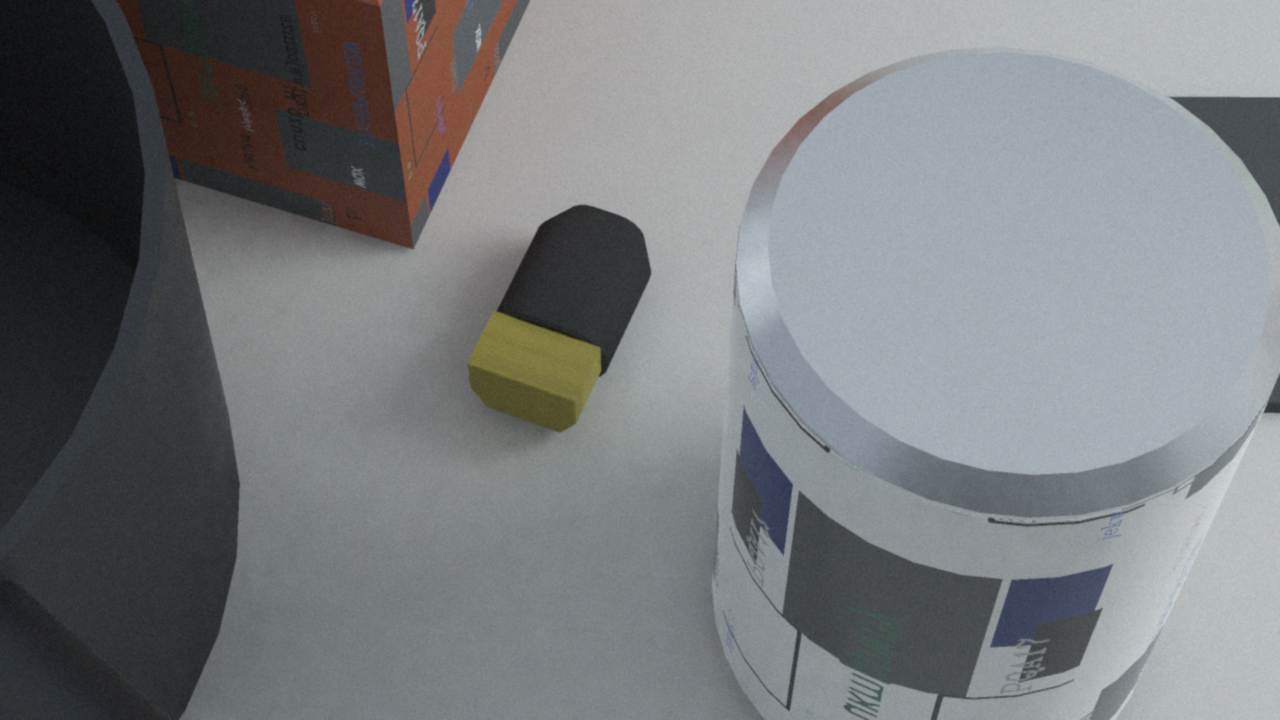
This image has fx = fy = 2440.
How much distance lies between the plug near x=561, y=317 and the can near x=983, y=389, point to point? About 5.1 inches
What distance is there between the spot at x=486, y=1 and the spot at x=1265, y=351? About 7.3 inches
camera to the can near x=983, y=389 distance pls About 12.2 inches
